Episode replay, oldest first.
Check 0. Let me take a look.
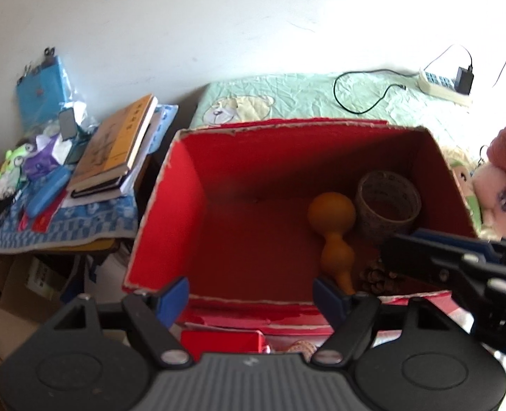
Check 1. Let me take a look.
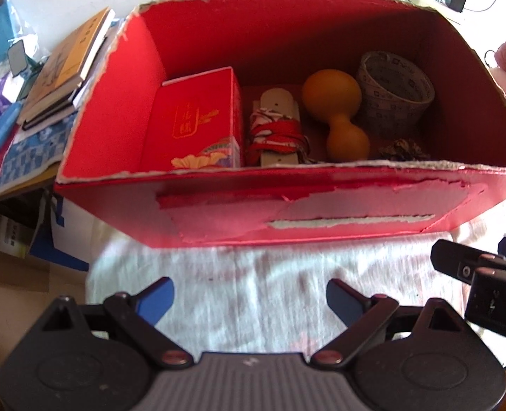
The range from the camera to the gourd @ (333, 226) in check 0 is 11.3 in.
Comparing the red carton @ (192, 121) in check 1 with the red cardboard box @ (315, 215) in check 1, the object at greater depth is the red carton.
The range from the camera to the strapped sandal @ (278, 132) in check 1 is 8.5 in.
